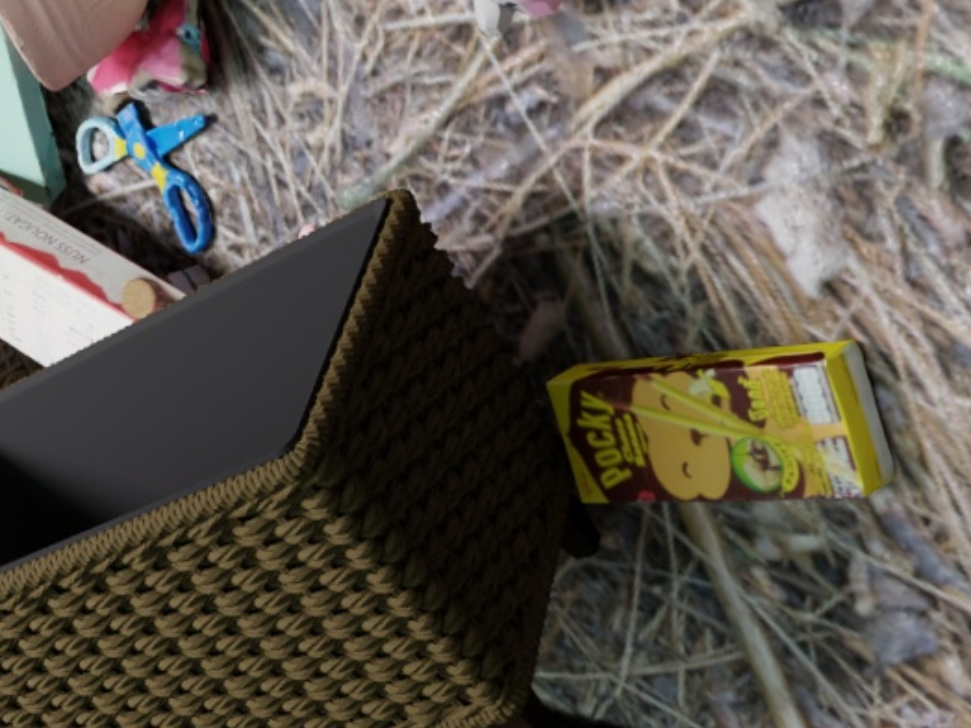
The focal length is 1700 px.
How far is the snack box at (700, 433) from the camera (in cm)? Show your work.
Opposite edges: (563, 444), (879, 415)
Physical size ≈ 13.5 cm
Size in pixels = √((879 − 563)² + (444 − 415)²) = 317 px
Distance from the camera = focal length × physical size ÷ size in pixels = 1700 × 13.5 ÷ 317 = 72.4 cm
